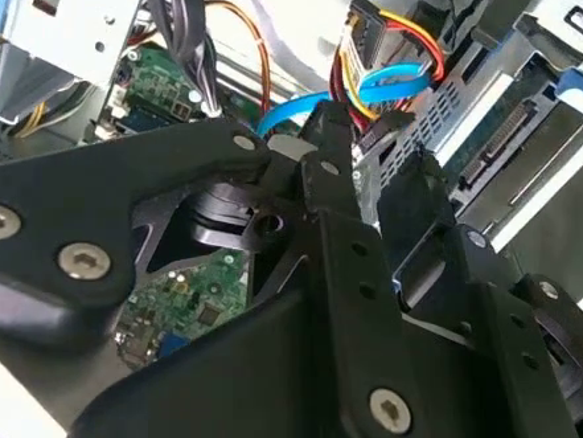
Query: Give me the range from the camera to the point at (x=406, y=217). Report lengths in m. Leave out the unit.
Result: 0.133
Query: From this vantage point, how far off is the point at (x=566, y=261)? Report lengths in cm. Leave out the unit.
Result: 24.9
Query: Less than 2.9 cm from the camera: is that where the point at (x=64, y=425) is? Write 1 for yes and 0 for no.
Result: 0
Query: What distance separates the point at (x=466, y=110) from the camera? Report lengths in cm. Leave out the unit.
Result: 18.4
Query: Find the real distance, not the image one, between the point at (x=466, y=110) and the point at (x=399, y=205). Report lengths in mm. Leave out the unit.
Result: 67
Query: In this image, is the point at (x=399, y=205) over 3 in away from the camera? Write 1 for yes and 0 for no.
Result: 1
